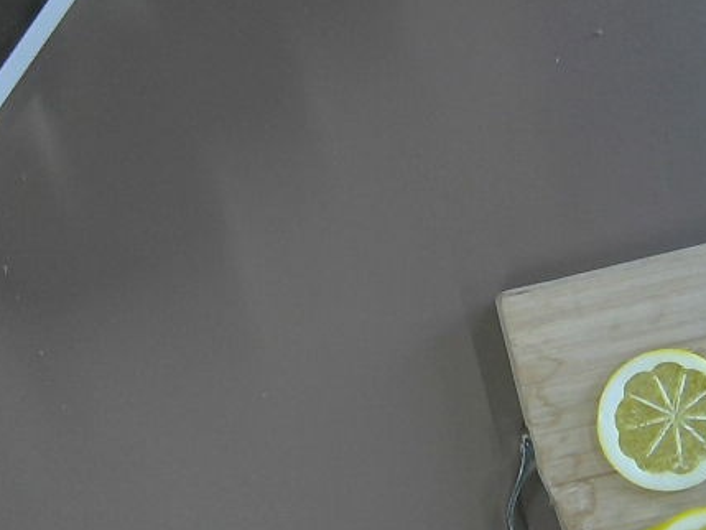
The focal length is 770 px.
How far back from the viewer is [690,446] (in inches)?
12.08

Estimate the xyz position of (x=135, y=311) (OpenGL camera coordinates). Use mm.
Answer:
(-99, -22, -352)

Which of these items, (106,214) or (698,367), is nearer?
(698,367)

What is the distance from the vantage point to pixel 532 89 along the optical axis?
344 millimetres

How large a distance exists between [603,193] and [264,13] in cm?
17.3

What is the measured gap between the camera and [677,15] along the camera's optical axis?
341mm

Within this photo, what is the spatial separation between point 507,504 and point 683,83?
0.666 ft

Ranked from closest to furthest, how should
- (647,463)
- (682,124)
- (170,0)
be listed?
(647,463) → (682,124) → (170,0)

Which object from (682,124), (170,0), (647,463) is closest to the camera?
(647,463)

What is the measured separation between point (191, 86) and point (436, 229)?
129 millimetres

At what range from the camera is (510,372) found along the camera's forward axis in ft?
1.103

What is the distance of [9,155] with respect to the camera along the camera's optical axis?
14.22 inches

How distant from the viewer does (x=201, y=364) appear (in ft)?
1.142

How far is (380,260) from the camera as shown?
0.345 meters

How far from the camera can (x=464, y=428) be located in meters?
0.337

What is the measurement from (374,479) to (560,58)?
0.206 m

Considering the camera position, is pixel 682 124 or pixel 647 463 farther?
pixel 682 124

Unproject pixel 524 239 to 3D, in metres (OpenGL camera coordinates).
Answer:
(0.076, 0.011, -0.340)

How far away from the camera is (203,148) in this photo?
0.354 meters

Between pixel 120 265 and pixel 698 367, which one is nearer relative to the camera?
pixel 698 367

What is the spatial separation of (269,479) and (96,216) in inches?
5.65

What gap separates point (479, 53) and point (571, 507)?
20.2 centimetres

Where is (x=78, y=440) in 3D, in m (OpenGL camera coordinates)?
(-0.125, -0.080, -0.350)
